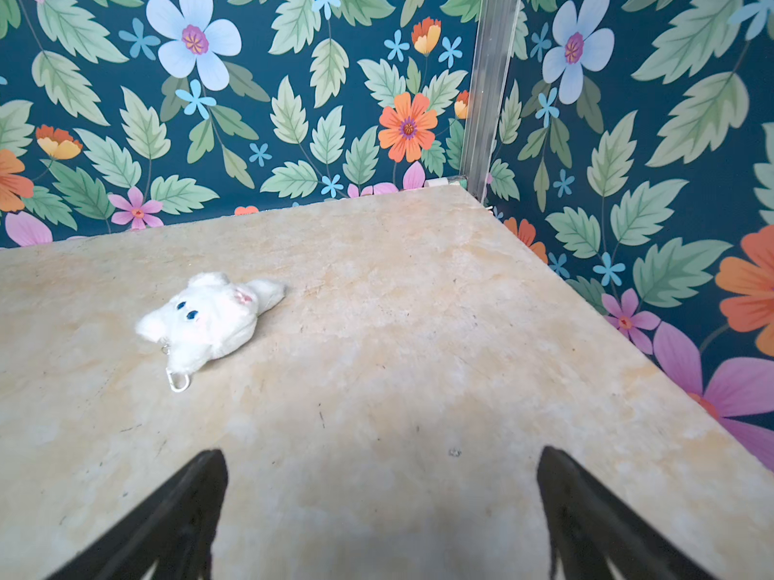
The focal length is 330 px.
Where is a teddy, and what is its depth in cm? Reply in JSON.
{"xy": [204, 323], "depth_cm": 23.5}
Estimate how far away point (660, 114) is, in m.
0.262
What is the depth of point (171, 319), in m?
0.238
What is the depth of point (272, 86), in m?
0.404
